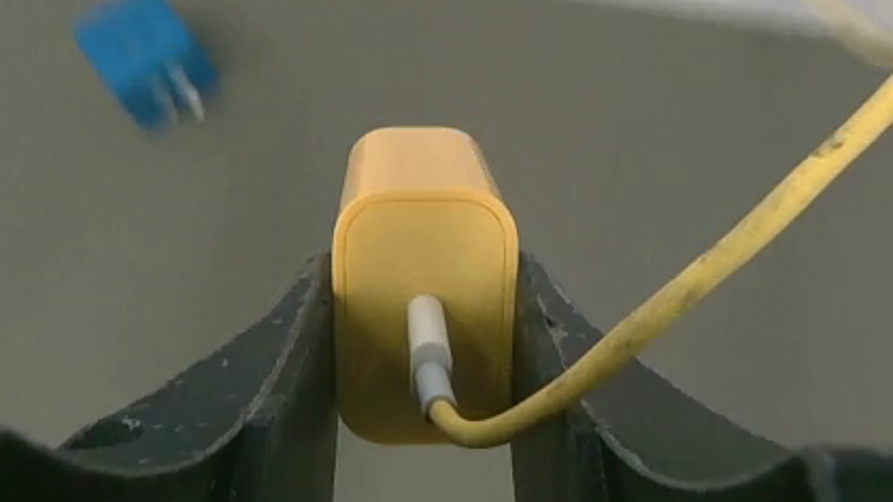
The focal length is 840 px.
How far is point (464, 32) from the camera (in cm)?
58.1
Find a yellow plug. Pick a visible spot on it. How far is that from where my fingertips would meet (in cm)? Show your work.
Where the fingertips would meet: pixel (429, 271), depth ~ 14.9 cm
Yellow plug: pixel (424, 224), depth ~ 12.1 cm
Ahead = object depth - fingertip depth = 12.1 - 14.9 = -2.8 cm
Right of the fingertips ~ 0.0 cm
Down from the fingertips ~ -1.1 cm
Straight-line distance = sqrt(ahead**2 + right**2 + down**2) = sqrt((-2.8)**2 + 0.0**2 + (-1.1)**2) = 3.0 cm
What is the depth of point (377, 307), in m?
0.122
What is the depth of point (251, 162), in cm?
54.6
